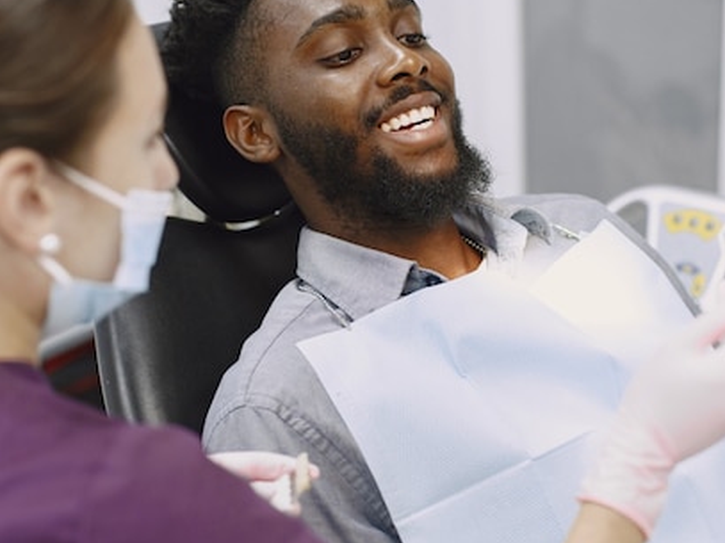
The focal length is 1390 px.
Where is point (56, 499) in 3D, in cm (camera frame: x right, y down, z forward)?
(-17, 13, 79)

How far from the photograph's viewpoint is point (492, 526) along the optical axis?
1.29 meters

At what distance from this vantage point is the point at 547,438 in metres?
1.32

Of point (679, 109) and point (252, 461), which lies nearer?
point (252, 461)

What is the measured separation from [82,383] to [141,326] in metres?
0.84

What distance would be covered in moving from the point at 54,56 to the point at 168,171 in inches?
6.2

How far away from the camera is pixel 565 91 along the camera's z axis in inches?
116

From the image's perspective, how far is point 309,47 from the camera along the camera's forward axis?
58.0 inches

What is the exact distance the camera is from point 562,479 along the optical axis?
4.31ft

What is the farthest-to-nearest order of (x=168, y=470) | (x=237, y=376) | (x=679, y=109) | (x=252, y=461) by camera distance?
1. (x=679, y=109)
2. (x=237, y=376)
3. (x=252, y=461)
4. (x=168, y=470)

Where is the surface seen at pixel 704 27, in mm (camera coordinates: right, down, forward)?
(656, -468, 2652)

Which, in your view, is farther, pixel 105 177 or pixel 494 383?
pixel 494 383

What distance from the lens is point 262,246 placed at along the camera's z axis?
156cm

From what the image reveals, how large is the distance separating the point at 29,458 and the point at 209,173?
72cm

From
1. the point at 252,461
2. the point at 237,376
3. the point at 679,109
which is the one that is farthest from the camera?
the point at 679,109

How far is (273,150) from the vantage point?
4.92ft

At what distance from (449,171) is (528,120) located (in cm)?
160

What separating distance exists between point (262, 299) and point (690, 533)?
512mm

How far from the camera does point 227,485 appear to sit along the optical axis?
0.85 m

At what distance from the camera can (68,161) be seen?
855 mm

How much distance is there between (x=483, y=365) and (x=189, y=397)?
30 centimetres

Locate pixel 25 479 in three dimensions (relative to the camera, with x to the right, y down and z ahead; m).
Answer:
(-0.19, 0.12, 0.79)

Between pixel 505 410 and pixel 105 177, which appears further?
pixel 505 410
